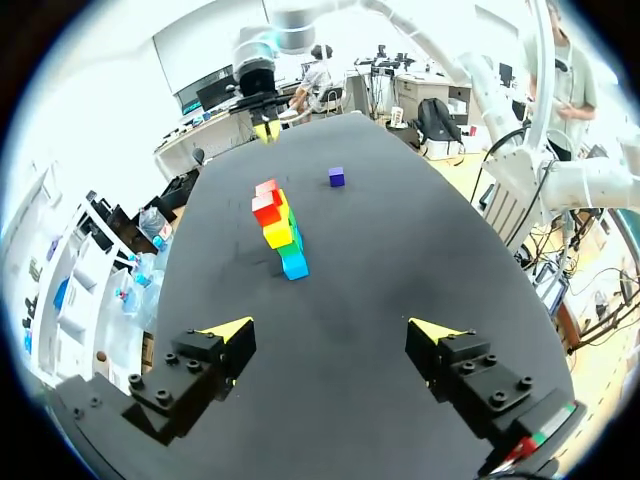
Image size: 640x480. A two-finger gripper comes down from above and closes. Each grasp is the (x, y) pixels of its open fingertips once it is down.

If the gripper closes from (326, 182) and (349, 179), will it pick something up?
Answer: Yes

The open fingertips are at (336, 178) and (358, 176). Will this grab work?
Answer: No

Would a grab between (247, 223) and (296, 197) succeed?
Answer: Yes

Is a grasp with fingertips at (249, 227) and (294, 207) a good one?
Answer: Yes

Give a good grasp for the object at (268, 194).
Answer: [[248, 226], [296, 206]]

